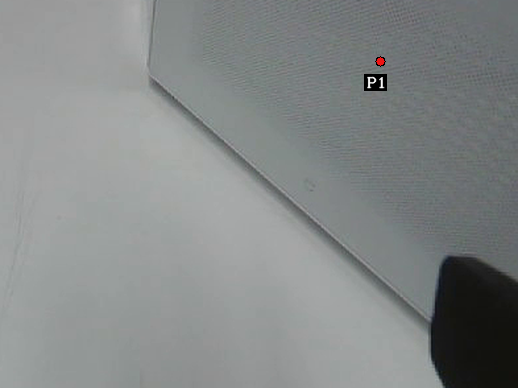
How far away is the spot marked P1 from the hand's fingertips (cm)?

26.7 cm.

